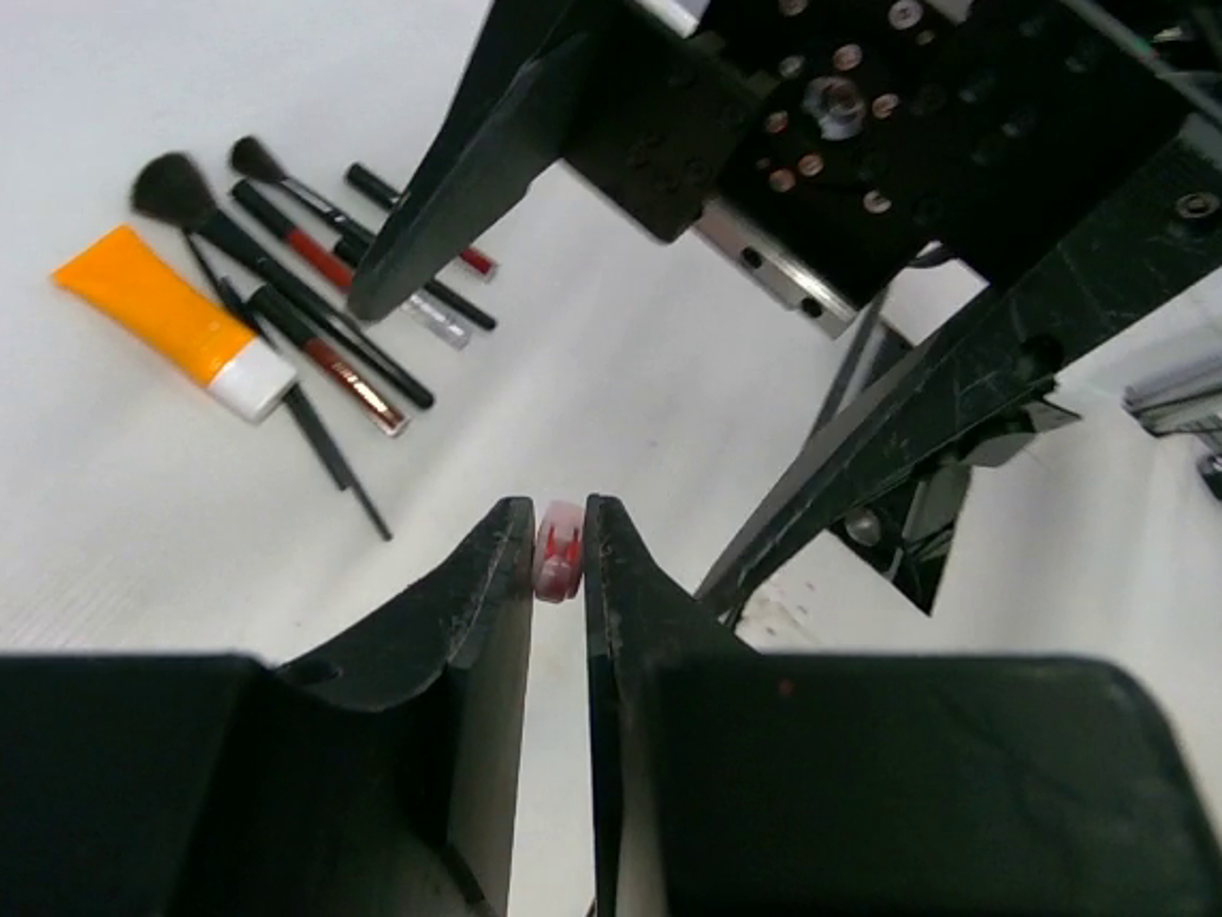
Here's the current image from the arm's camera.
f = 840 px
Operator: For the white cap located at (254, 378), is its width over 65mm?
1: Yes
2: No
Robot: 2
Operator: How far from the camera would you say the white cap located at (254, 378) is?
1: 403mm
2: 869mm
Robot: 1
